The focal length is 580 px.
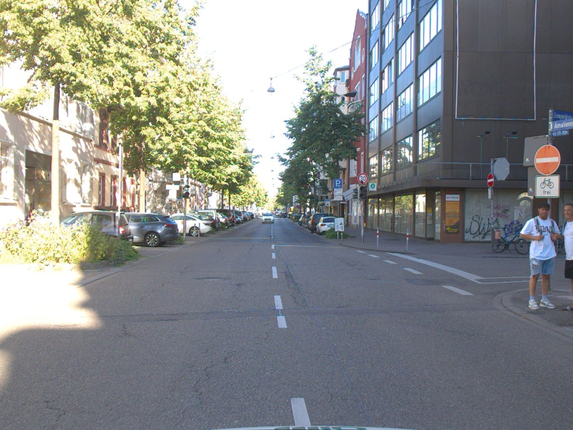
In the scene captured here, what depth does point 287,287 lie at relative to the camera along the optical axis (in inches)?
465

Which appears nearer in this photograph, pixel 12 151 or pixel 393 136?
pixel 12 151

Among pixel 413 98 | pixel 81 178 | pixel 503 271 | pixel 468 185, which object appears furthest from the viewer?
pixel 413 98

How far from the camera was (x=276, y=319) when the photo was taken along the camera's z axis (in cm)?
838

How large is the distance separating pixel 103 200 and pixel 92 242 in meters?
23.2

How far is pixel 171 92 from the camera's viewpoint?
25.7m

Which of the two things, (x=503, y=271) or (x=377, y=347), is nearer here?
(x=377, y=347)

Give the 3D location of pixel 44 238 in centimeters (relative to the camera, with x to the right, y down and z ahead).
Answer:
(-635, 60, 1519)

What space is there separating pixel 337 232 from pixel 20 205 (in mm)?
19923

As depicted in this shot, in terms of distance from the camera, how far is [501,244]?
24415 mm

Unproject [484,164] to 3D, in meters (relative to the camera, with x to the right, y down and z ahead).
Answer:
(10.10, -2.44, 29.39)

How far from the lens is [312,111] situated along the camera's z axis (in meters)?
39.5

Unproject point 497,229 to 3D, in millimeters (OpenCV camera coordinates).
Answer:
(8789, 592, 24019)

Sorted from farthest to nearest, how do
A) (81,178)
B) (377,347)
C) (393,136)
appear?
1. (393,136)
2. (81,178)
3. (377,347)

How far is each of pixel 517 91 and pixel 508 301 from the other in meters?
21.8

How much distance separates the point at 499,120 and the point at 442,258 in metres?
11.5

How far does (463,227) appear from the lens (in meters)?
29.5

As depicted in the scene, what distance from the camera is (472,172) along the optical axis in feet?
95.7

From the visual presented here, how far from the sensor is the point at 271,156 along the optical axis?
2550 inches

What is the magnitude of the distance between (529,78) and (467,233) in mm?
8138

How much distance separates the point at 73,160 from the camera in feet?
107

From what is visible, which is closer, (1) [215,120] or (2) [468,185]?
(2) [468,185]

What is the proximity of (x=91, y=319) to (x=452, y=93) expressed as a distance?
25.1 m
